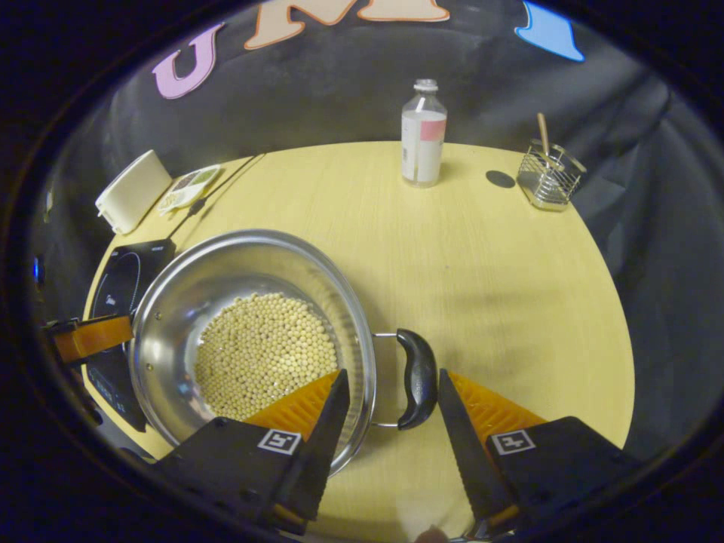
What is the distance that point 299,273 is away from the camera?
223 millimetres

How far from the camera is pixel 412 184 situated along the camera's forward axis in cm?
35.5

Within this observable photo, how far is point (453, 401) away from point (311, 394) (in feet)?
0.253

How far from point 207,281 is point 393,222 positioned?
0.815 ft

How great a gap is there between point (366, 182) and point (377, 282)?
210mm

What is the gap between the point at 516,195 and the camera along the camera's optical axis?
0.330m

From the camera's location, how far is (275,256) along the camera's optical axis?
0.727 ft

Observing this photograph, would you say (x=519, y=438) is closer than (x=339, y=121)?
Yes

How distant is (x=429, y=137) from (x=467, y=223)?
14.6cm

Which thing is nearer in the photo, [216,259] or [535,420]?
[535,420]

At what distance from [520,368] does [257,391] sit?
0.276 meters

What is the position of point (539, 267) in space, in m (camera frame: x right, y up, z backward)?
(0.226, 0.008, -0.251)

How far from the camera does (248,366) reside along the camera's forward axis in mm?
226

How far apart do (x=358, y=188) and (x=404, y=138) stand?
0.387ft

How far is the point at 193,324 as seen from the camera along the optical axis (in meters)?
0.245

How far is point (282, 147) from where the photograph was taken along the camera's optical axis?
0.487m

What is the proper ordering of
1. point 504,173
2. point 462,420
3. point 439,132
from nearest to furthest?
point 462,420 → point 439,132 → point 504,173

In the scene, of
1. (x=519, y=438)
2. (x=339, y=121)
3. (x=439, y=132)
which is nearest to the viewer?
(x=519, y=438)

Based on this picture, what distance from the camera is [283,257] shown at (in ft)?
0.714

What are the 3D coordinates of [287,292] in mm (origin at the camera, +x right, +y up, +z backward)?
(-82, -25, -256)

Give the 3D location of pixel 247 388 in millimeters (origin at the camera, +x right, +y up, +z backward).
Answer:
(-128, -138, -212)

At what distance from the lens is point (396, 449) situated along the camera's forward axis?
0.542ft

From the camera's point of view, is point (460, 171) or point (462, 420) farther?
point (460, 171)
